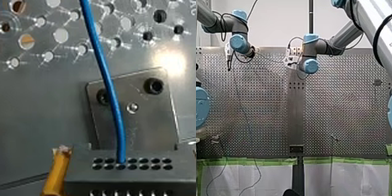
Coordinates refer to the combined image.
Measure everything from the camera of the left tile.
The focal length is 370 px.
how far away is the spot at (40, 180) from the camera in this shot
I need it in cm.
22.5 cm
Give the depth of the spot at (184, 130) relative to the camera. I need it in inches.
9.2 in
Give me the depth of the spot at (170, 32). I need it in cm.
22.5 cm
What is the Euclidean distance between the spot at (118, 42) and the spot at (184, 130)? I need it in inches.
2.7 in
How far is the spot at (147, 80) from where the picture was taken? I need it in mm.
222 mm
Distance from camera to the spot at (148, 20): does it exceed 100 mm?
Yes
